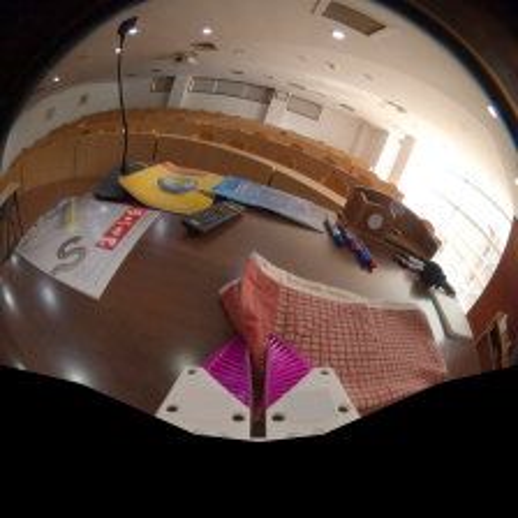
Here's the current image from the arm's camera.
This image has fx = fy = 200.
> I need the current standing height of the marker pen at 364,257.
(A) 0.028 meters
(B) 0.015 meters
(B)
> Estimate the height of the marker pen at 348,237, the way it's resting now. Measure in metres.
0.016 meters
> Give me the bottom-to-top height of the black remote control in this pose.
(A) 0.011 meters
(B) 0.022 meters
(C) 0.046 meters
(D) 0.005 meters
(B)
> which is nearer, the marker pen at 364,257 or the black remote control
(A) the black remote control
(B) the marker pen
(A)
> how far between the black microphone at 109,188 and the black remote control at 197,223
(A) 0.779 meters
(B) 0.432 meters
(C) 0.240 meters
(C)
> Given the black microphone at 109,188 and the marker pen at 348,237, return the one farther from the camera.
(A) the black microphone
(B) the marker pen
(B)
